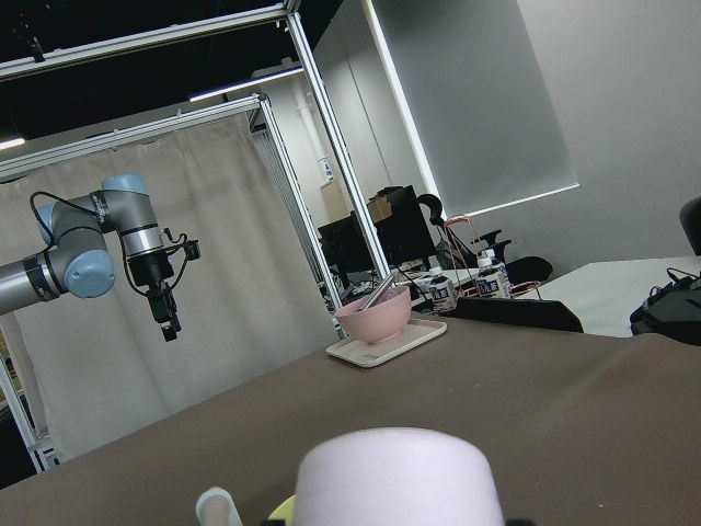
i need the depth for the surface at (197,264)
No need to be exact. It's roughly 6 feet from the lens.
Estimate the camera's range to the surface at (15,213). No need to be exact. The camera is 6 feet from the surface at (15,213).
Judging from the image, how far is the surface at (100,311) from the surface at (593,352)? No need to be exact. I get 5 feet.
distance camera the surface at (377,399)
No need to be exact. Looks like 3 feet.
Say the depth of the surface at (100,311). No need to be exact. About 6 feet from the camera.
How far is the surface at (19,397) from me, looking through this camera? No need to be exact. 6 feet.
